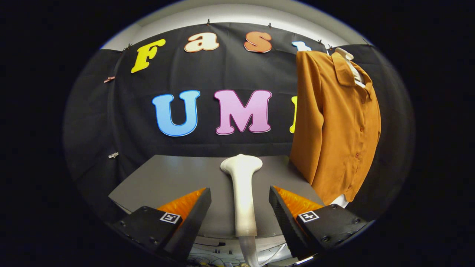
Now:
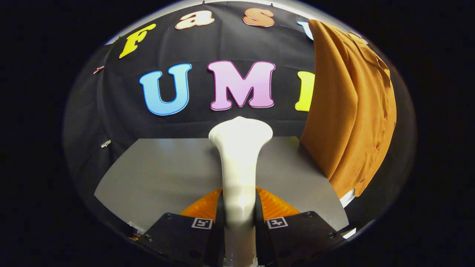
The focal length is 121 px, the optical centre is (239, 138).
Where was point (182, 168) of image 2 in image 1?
[200, 178]
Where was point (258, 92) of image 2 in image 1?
[257, 119]
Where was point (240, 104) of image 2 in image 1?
[241, 130]
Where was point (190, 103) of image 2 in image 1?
[198, 127]
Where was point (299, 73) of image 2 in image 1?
[292, 98]
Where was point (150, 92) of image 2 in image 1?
[162, 113]
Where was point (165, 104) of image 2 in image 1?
[176, 126]
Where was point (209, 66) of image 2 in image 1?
[215, 95]
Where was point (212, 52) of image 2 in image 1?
[218, 80]
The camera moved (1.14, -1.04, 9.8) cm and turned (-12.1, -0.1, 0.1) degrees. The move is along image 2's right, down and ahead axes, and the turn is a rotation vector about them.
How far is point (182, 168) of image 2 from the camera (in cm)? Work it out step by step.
Match in image 1: (200, 178)
Lens distortion: too large to triangulate
Depth ≈ 21.5 cm
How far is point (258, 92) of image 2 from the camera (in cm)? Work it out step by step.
Match in image 1: (257, 119)
Lens distortion: too large to triangulate
Depth ≈ 65.5 cm
